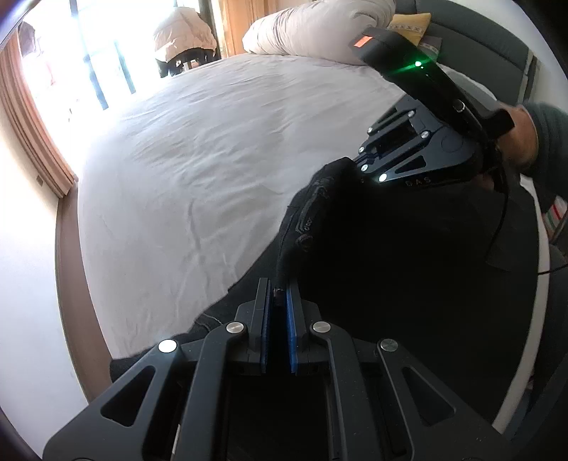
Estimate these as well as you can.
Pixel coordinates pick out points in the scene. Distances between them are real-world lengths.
Going straight from the spot at [201, 248] to the spot at [217, 72] covers 985 millimeters.
The direct distance between the spot at [317, 115] and the spot at [390, 401] works out to 489 millimeters.
The spot at [217, 72] has a depth from the camera of 812 millimeters.
In this image, the depth of the spot at [390, 401] is roughly 44 millimeters.
The spot at [317, 55] sits 882 millimeters from the camera.
The segment joining the spot at [317, 55] and the spot at [457, 307] has a length of 1253 millimeters.
